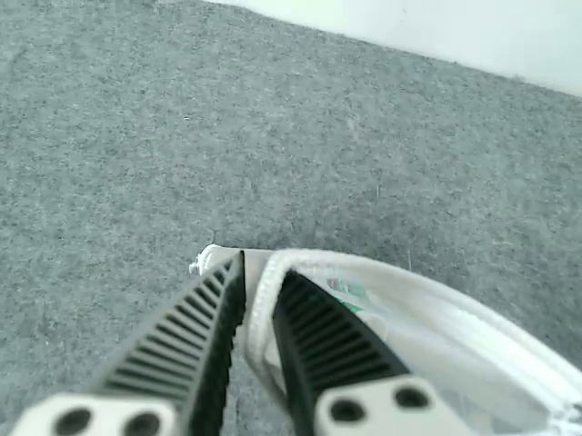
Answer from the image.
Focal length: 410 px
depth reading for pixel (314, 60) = 39.5 centimeters.
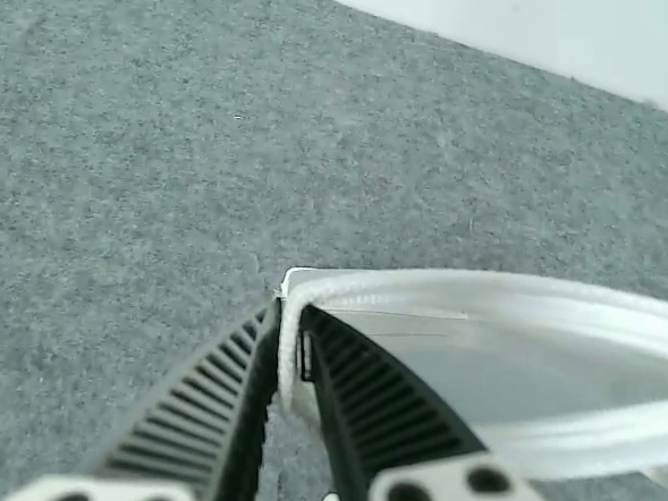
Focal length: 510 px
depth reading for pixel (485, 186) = 39.2 centimeters.
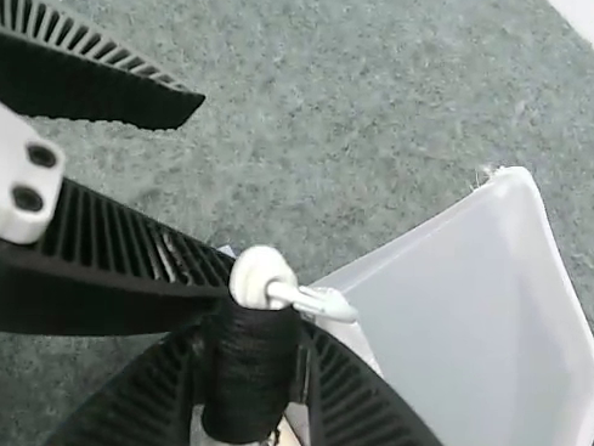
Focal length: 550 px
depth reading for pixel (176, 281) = 12.3 centimeters.
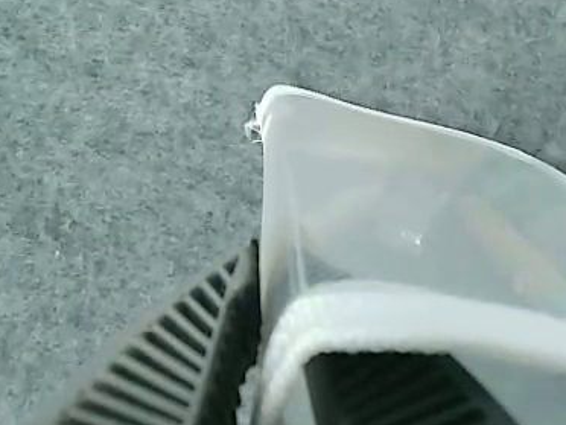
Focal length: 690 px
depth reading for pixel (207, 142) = 31.4 centimeters.
